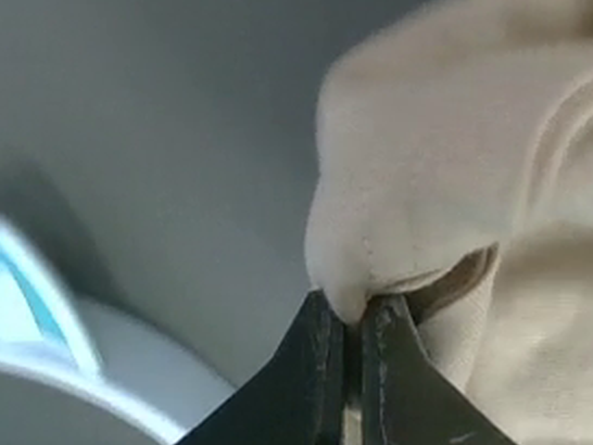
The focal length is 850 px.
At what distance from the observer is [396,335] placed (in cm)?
11.9

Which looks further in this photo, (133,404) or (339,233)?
(133,404)

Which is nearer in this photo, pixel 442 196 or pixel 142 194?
pixel 442 196

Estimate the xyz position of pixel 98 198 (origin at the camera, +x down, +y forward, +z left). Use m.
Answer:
(-0.007, 0.231, 0.053)

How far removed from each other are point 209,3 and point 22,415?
0.627ft

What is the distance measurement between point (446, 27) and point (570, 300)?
0.066 meters

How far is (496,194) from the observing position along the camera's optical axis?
0.148 m

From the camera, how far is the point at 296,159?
20.2 centimetres

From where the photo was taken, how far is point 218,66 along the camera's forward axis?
192mm

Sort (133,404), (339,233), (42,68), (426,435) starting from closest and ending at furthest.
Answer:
1. (426,435)
2. (339,233)
3. (42,68)
4. (133,404)

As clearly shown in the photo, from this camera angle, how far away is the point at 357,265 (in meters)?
0.139

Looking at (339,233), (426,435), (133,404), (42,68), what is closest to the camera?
(426,435)

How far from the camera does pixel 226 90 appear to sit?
0.195 m

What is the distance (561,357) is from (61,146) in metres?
0.134

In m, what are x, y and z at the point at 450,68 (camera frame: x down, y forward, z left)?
(-0.029, 0.160, -0.030)

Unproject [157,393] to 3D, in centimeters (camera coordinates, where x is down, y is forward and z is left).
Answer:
(4.9, 24.5, 3.9)

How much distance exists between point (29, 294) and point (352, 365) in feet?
0.456

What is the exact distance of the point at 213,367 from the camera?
0.864ft

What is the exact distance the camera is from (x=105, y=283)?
25.3cm

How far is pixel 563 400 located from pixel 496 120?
0.074m

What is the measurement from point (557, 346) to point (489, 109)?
0.204 feet

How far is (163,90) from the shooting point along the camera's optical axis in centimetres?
20.1
